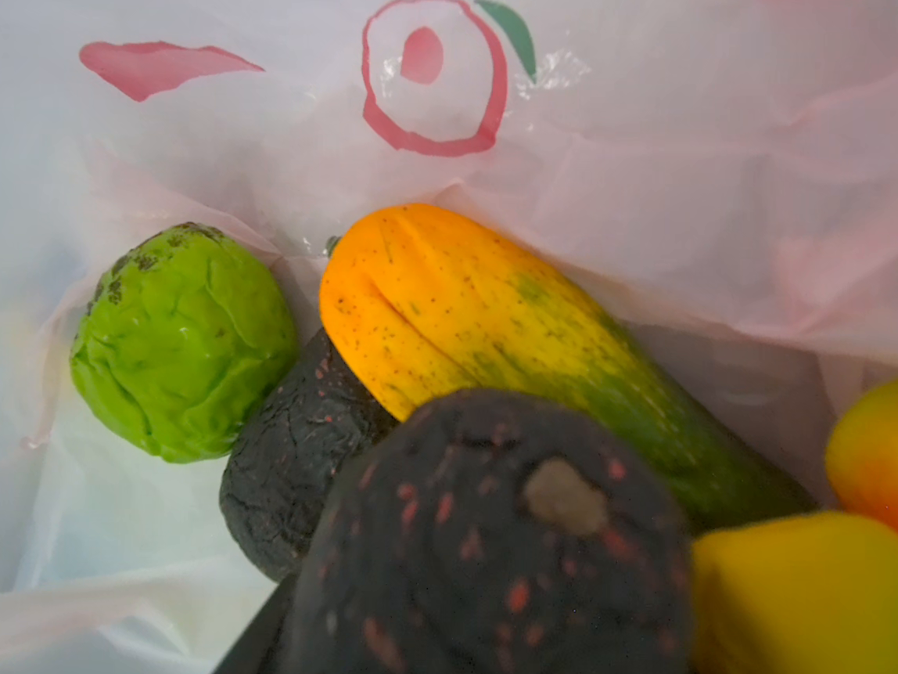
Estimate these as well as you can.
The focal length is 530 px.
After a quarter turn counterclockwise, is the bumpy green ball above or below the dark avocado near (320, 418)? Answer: below
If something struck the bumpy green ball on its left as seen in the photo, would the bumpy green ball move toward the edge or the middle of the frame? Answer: the middle
